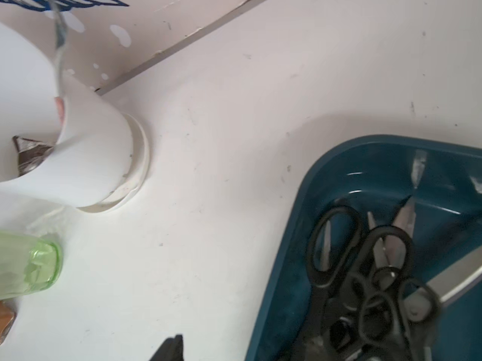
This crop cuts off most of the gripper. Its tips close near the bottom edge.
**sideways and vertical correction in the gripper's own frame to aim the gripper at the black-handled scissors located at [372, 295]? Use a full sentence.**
The sideways and vertical offset from the gripper's axis to the black-handled scissors located at [372, 295] is 3.5 inches right and 1.6 inches down.

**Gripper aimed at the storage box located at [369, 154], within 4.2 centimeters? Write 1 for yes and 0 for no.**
0

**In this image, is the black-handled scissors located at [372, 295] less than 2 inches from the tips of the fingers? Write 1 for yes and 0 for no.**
0

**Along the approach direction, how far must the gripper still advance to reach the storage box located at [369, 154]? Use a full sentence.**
Ignoring sideways offset, the storage box located at [369, 154] is ahead of the fingertips along the approach axis by 4.4 inches.

